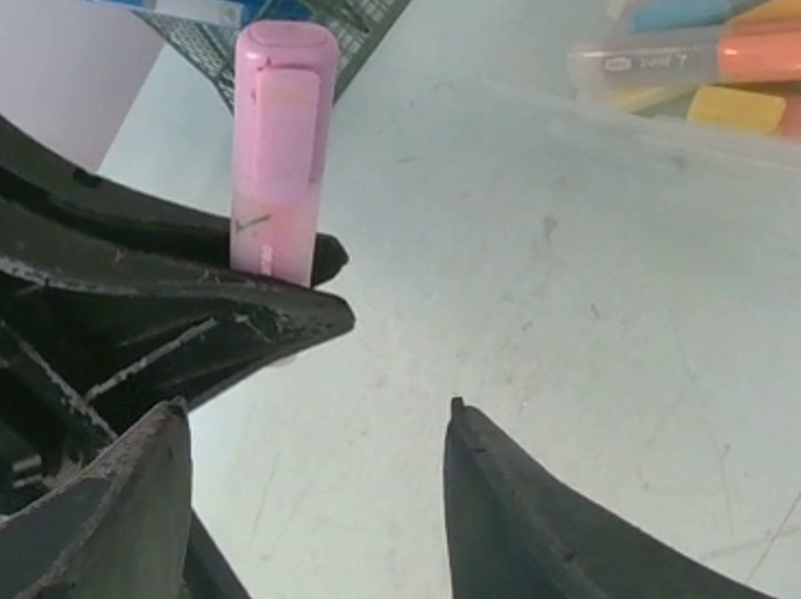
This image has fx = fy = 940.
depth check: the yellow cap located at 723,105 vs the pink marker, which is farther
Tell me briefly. The yellow cap, by depth.
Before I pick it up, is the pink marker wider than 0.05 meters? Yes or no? no
